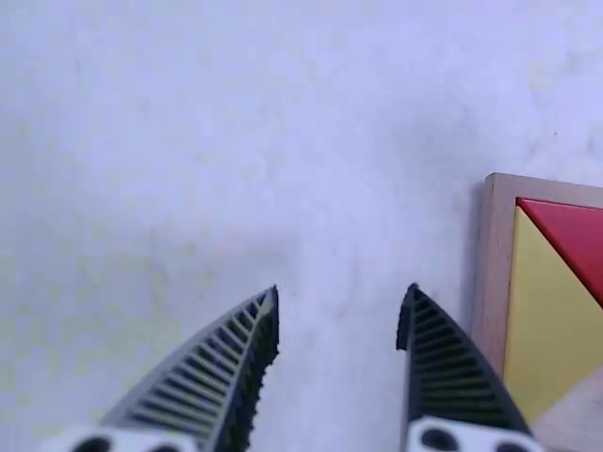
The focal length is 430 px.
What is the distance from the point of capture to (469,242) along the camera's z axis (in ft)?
0.56

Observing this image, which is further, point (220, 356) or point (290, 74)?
point (290, 74)

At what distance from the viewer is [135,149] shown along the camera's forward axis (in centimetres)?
16.8

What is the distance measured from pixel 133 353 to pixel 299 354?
0.06 meters

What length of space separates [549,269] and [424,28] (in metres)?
0.11

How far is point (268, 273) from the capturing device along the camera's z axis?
0.17m

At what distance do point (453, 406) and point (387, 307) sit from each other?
7.8cm

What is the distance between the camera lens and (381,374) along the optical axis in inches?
6.40

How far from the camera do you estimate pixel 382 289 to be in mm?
166

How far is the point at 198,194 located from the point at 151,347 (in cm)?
6.0

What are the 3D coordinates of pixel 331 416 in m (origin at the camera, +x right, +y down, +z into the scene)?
(0.015, 0.073, 0.160)

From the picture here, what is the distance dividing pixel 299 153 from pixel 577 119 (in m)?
0.12

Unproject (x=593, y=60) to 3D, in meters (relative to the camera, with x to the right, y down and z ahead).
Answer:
(0.130, -0.069, 0.184)

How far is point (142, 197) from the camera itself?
0.17 meters

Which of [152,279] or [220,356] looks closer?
[220,356]

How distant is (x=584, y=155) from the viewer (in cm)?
17.8

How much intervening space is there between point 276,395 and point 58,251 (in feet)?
0.32

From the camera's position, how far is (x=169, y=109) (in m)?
0.17

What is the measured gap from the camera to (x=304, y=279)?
16.5cm

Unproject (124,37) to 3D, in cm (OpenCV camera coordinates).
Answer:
(-6.7, -7.4, 17.3)
